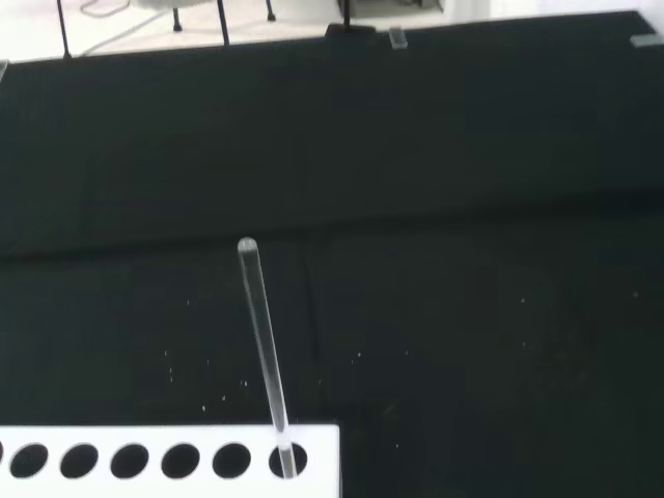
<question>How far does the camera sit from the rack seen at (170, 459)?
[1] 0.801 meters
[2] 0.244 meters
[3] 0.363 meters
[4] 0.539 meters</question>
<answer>3</answer>
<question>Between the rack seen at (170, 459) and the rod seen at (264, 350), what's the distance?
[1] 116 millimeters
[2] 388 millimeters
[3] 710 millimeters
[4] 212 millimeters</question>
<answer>1</answer>
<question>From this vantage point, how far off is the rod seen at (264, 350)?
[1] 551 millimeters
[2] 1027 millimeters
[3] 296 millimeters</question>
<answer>3</answer>
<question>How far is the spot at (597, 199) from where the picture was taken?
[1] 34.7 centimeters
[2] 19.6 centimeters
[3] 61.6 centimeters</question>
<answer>3</answer>
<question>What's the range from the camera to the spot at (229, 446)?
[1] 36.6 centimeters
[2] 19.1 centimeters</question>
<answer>1</answer>
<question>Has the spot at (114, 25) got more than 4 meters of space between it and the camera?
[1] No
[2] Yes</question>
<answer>1</answer>
